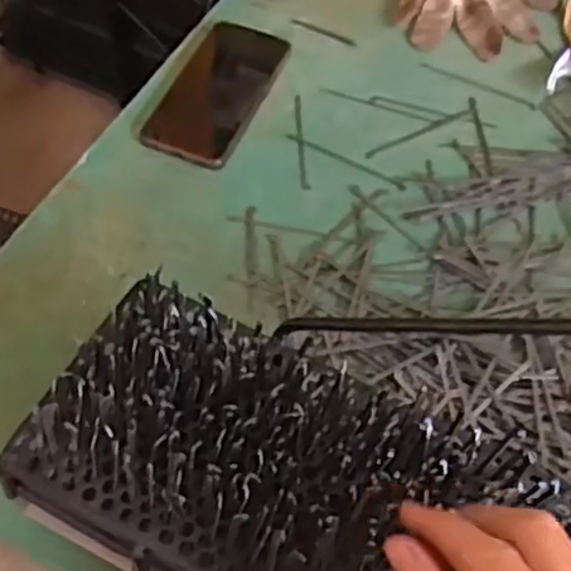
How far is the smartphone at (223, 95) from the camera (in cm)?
66.9
